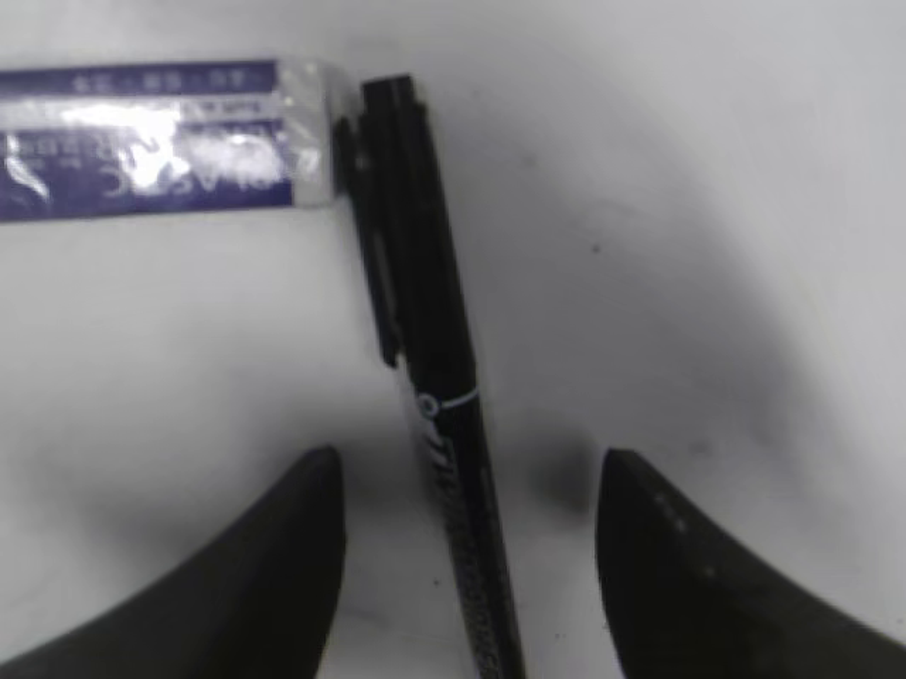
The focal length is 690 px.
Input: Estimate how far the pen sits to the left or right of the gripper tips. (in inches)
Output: Left 0.5 inches
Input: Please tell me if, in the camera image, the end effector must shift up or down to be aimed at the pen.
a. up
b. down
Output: a
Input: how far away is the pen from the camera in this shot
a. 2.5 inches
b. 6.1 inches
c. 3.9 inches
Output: c
